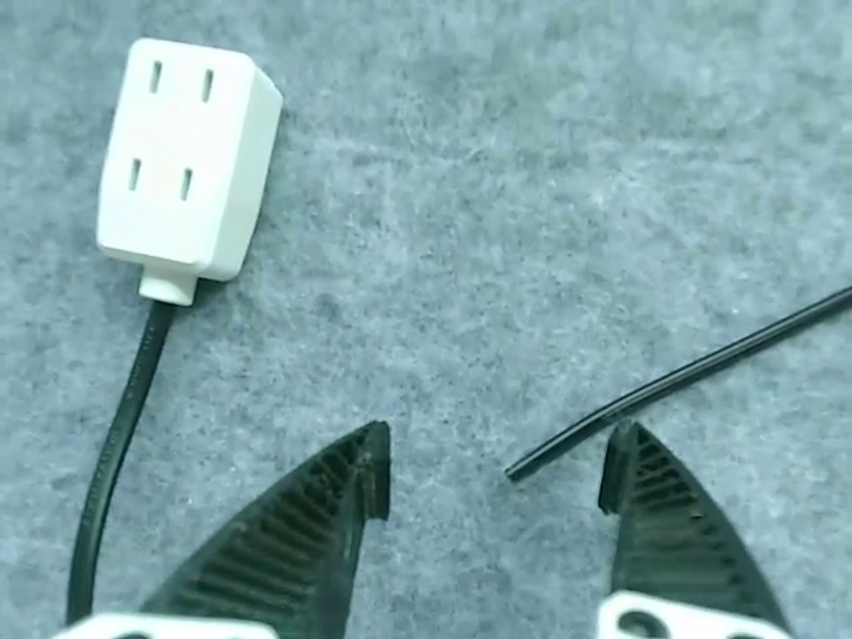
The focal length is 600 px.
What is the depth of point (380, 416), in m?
0.135
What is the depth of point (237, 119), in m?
0.134
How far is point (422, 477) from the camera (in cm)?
13.3
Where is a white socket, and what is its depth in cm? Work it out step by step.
Pixel: (188, 152)
Edges: (156, 299), (212, 48)
Span in pixels = sqrt((212 - 156)^2 + (299 - 48)^2) = 257 px
True span ≈ 5.8 cm
Distance from the camera = focal length * true span / span in pixels = 600 * 5.8 / 257 = 13.5 cm
